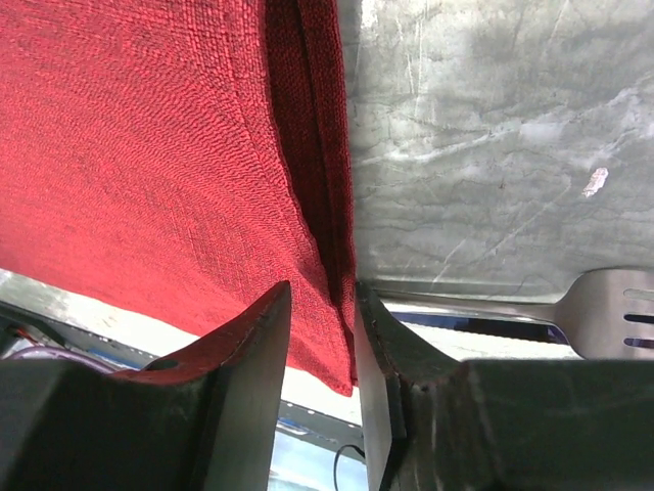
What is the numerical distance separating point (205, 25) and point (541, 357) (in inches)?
6.46

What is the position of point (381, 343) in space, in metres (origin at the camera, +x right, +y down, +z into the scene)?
(0.010, 0.022, 0.090)

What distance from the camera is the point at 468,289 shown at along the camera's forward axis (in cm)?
14.4

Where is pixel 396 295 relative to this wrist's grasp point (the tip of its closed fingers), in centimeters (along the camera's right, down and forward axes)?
(3.0, 0.3, 1.3)

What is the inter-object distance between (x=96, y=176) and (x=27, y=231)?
0.437 feet

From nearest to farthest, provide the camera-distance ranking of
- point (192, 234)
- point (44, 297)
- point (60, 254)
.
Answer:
1. point (192, 234)
2. point (60, 254)
3. point (44, 297)

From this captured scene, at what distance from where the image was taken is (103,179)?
167mm

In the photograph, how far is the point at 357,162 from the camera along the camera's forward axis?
117mm

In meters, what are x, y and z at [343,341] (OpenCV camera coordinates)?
(0.004, 0.047, 0.191)

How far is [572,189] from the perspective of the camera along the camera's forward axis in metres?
0.10

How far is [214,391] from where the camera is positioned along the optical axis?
0.06 m

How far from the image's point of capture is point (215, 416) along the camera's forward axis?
0.209 feet

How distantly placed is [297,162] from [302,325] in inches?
3.90

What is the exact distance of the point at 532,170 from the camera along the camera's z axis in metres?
0.10

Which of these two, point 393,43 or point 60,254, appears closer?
point 393,43

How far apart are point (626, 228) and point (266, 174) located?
101 mm

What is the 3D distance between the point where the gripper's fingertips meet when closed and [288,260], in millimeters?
19

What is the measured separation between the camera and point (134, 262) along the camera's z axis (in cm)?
22.6

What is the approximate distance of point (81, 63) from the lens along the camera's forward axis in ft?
0.40

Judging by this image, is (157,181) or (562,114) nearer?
(562,114)

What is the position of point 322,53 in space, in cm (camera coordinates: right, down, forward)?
(-0.3, -4.3, 9.2)

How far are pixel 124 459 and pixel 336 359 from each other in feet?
0.57

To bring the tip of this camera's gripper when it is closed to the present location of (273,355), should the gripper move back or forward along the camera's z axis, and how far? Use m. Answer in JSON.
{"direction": "back", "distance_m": 0.034}

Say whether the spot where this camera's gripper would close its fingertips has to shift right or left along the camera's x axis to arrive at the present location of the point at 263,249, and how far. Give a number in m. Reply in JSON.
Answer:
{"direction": "left", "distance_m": 0.023}

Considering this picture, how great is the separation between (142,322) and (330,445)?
0.23m

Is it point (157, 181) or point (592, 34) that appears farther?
point (157, 181)

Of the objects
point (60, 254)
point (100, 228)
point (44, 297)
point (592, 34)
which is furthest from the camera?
point (44, 297)
